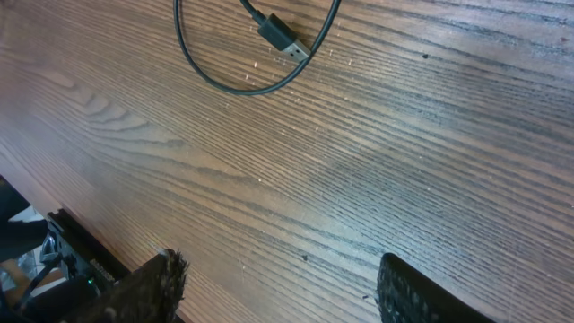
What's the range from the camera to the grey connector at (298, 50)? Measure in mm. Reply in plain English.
The distance between the lens and the grey connector at (298, 50) is 167 millimetres.
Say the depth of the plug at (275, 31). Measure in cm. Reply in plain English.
The depth of the plug at (275, 31) is 16 centimetres.
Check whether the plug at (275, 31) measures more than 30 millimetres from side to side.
nope
